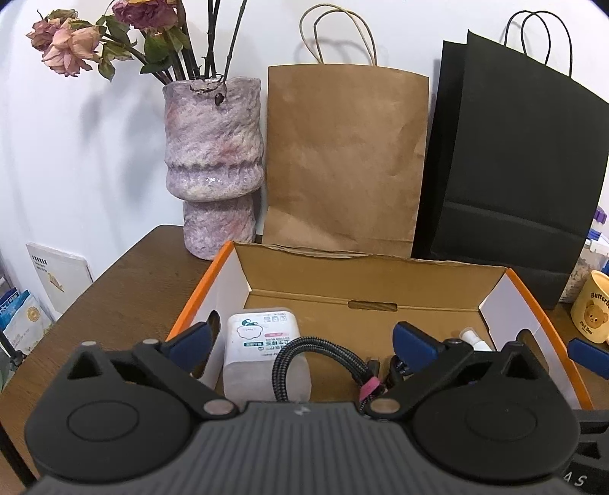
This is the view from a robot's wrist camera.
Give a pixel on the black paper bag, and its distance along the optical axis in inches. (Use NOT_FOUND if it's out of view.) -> (x=510, y=183), 10.1 inches
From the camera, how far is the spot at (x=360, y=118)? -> Approximately 12.0 inches.
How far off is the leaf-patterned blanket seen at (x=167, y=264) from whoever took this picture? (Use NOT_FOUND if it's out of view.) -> NOT_FOUND
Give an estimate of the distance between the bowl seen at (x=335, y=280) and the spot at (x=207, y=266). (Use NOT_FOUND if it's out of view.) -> NOT_FOUND
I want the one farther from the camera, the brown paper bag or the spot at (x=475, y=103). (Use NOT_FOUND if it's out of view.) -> The brown paper bag.
